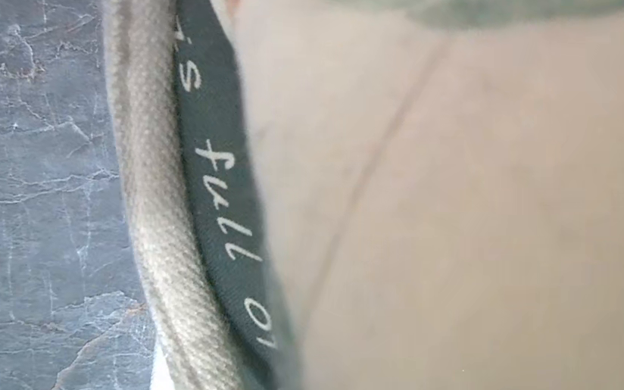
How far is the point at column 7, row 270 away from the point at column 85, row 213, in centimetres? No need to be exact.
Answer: That's roughly 4 centimetres.
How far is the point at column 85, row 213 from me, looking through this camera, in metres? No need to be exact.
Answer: Close to 0.31 metres.
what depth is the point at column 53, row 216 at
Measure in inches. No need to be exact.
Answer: The camera is 12 inches from the point at column 53, row 216.
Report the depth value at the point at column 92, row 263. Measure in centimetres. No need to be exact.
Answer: It's 31 centimetres away.
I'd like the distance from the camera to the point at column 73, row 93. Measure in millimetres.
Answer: Around 294 millimetres.
